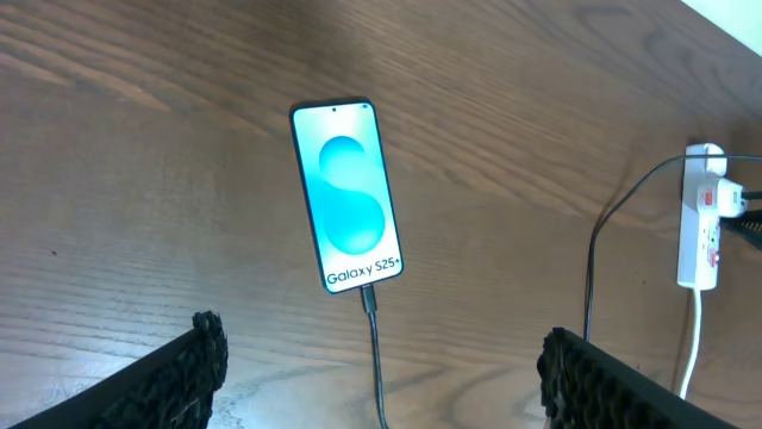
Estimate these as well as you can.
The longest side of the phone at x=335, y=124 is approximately 6 in.
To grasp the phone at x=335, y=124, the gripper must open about 3 in.
